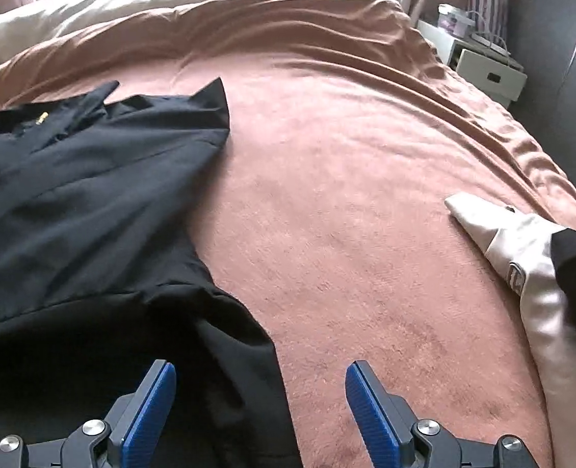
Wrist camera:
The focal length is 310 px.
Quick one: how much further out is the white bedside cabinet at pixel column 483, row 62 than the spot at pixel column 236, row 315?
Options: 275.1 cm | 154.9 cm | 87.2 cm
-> 87.2 cm
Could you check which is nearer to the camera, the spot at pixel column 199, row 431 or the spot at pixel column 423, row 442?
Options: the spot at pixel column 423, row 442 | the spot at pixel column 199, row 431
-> the spot at pixel column 423, row 442
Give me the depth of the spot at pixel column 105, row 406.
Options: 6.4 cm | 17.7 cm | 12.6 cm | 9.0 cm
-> 12.6 cm
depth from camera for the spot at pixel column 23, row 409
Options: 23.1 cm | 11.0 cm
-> 11.0 cm
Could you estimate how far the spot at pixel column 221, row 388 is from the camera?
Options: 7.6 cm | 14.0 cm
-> 14.0 cm
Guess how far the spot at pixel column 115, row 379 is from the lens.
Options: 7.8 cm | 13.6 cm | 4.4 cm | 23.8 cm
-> 13.6 cm
